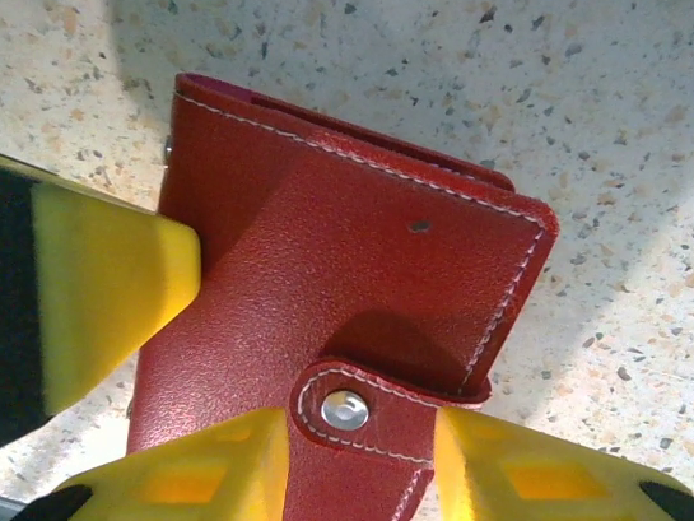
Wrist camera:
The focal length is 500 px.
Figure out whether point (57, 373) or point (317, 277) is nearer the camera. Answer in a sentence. Point (57, 373) is nearer the lens.
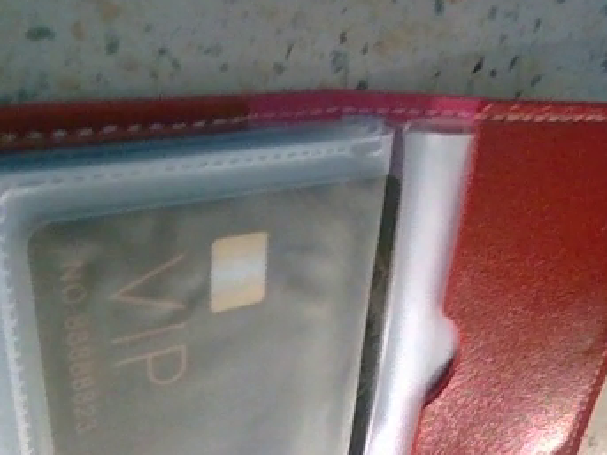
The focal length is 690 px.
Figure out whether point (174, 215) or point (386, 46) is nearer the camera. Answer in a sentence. Point (174, 215) is nearer the lens.
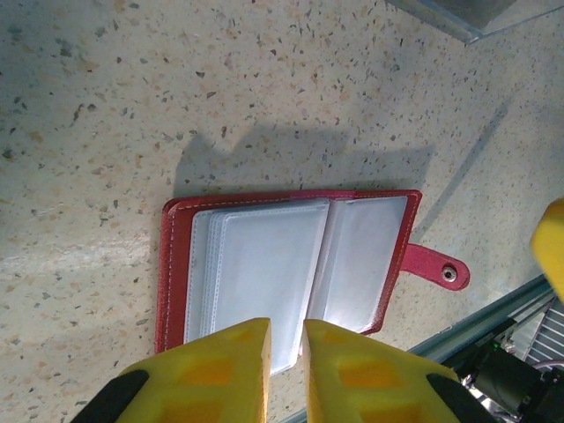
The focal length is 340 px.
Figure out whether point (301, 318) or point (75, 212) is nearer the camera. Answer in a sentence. Point (75, 212) is nearer the lens.
